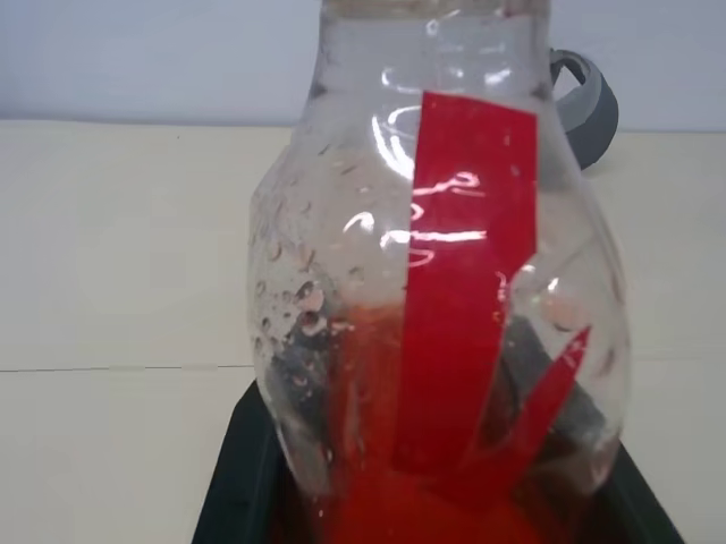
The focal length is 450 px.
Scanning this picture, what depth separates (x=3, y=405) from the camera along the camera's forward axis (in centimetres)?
19.6

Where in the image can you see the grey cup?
(584,108)

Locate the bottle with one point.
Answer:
(437, 306)

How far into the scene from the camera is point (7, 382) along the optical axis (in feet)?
0.677

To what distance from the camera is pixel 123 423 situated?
0.618 feet

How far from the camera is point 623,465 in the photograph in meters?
0.069

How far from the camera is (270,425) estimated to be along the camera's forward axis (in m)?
0.065

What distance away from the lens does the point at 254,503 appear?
0.057 meters

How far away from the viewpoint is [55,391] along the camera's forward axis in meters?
0.202

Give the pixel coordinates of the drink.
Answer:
(410,498)

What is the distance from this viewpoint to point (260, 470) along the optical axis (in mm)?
60
